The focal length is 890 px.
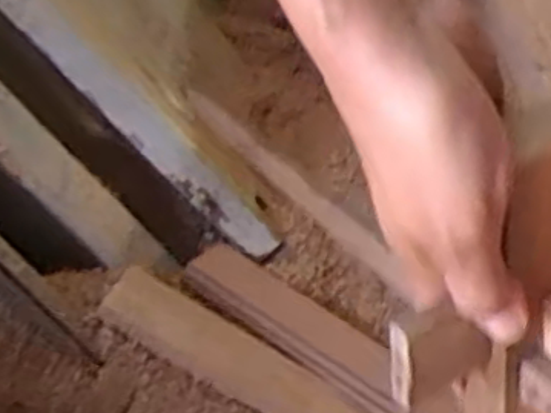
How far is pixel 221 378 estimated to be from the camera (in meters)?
1.044

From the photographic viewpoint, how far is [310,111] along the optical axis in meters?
1.559

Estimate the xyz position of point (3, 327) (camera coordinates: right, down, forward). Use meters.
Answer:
(-0.293, 0.134, 1.013)

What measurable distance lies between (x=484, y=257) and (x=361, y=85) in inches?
2.97

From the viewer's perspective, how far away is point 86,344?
1026mm

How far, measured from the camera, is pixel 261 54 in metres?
1.562

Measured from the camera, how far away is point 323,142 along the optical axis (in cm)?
151.9

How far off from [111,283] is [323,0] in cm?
81.5

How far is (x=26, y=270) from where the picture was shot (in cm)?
101.7

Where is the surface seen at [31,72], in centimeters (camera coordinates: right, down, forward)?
(-29.7, -16.4, 116.5)

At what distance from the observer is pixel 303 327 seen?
44.64 inches

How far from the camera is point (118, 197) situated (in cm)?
118.3

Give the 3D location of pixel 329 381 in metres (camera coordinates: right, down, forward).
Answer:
(0.067, 0.212, 1.071)

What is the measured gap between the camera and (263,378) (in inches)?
41.70

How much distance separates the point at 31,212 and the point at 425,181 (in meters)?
0.825
